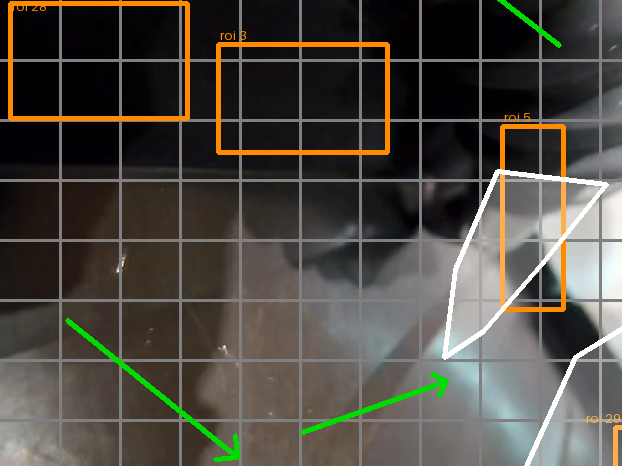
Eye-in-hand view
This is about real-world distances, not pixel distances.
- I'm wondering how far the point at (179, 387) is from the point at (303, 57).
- I get 0.101 m.
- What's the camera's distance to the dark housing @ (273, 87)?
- 0.092 m, roughly.
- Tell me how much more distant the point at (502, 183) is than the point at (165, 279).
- I'd say 0.035 m.
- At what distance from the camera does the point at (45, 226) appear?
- It's 0.064 m away.
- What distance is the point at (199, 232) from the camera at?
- About 0.087 m from the camera.
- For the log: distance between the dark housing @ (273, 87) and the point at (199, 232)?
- About 0.050 m, straight-line.
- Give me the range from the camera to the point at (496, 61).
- Somewhere near 0.089 m.
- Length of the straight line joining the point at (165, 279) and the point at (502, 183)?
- approx 0.120 m
